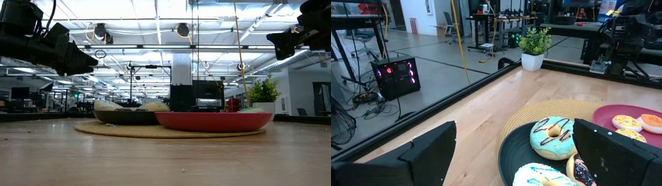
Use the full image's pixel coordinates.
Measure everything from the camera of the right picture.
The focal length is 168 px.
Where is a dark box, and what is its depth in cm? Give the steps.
Position in the image: (396, 75)
Endpoints: (391, 58), (402, 94)
Size in the image = √((402 − 391)² + (94 − 58)²) = 38 px
Actual size ≈ 52.5 cm
Distance = focal length × actual size / size in the image = 168 × 52.5 / 38 = 232.1 cm
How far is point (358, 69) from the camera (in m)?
2.803
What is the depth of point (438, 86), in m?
2.663
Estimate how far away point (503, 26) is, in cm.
459.4
